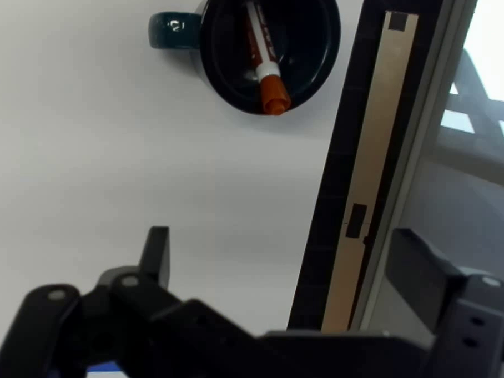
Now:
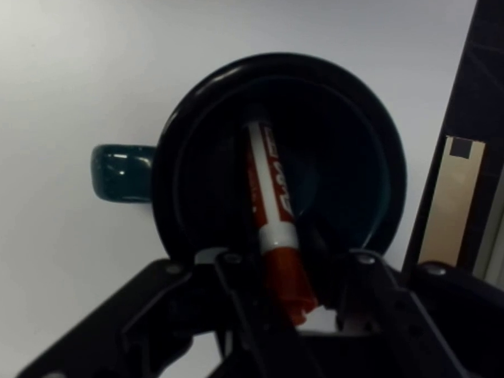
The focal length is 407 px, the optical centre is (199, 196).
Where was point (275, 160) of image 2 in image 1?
[265, 26]
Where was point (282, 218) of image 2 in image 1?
[270, 59]
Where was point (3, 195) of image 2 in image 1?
[75, 71]
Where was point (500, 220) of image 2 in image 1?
[429, 85]
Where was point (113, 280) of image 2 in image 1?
[157, 125]
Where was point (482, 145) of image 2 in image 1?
[415, 17]
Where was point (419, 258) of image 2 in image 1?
[362, 125]
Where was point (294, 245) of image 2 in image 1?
[278, 74]
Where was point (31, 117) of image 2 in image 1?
[88, 11]
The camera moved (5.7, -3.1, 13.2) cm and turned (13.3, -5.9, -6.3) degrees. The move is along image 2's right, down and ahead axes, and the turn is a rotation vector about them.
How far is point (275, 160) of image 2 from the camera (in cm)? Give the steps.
Match in image 1: (265, 26)
Lens distortion: small
With the camera's turn undone = (265, 26) rotated by (-13.3, 5.9, 6.3) degrees = (316, 136)
Parallax in x = 316 - 275 = 41 px
Pixels from centre = 316 - 199 = 117 px
Depth = (focal length * move right - pixels from centre * move ahead) / parallax = (407 * 5.7 - 117 * 13.2) / 41 = (2319.9 - 1544.4) / 41 = 775.5 / 41 = 18.9 cm
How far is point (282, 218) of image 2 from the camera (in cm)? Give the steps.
Match in image 1: (270, 59)
Lens distortion: small
With the camera's turn undone = (270, 59) rotated by (-13.3, 5.9, 6.3) degrees = (319, 167)
Parallax in y = 167 - 218 = -51 px
Pixels from centre = 167 - 196 = -29 px
Depth = (focal length * move down - pixels from centre * move ahead) / parallax = (407 * (-3.1) - (-29) * 13.2) / (-51) = (-1261.7 - (-382.8)) / (-51) = -878.9 / (-51) = 17.2 cm
